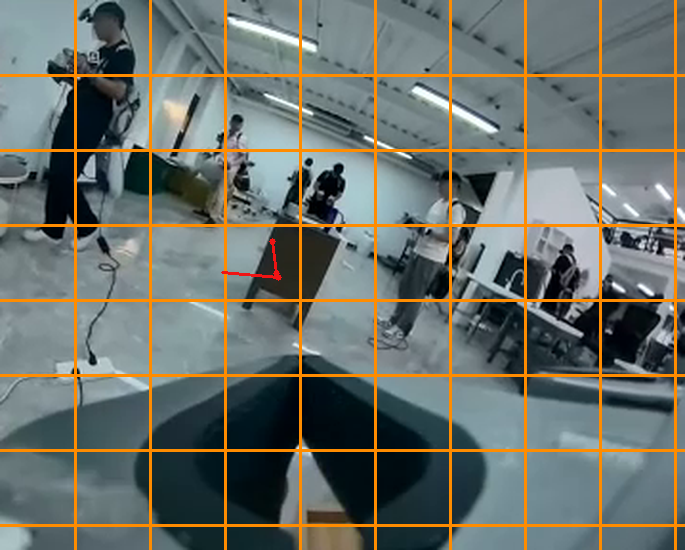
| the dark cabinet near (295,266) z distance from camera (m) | 1.97 |
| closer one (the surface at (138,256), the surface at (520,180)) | surface at (138,256) |
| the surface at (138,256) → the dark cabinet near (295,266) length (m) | 1.21 |
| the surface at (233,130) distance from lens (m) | 3.18 |
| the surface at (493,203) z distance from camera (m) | 4.58 |
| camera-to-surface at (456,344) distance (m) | 3.44 |
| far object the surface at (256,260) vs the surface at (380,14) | surface at (256,260) |
